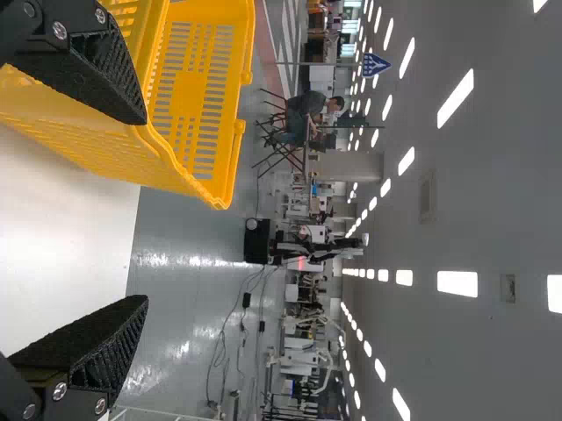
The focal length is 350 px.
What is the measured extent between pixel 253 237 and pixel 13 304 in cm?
409.6

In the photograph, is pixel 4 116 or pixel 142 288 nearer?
pixel 4 116

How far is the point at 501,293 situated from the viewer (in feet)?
10.54

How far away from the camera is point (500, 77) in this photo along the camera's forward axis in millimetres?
3435

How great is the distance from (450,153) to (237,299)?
342.7cm

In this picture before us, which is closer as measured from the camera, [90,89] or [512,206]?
[90,89]

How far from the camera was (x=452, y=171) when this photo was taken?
456.1 cm

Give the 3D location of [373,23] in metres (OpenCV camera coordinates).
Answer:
(2.326, -4.881, 9.011)

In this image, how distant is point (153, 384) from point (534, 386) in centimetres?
285.0

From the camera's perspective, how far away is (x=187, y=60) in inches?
20.97

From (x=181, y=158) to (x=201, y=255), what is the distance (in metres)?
2.58

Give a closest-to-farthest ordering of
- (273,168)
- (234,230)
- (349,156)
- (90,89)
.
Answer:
1. (90,89)
2. (234,230)
3. (273,168)
4. (349,156)

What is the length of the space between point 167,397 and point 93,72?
2.81 meters

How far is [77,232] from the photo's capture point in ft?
1.54

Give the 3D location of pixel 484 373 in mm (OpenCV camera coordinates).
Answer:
(2010, 1669, 3455)

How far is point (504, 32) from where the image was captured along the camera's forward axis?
3.40m

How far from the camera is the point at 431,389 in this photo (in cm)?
483.7

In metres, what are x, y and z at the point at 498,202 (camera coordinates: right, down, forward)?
(2.098, -0.062, 3.378)

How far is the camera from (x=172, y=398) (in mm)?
2525

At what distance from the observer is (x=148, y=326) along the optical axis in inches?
83.49

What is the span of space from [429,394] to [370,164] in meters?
5.27

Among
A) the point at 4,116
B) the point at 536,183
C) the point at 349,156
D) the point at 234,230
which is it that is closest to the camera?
the point at 4,116
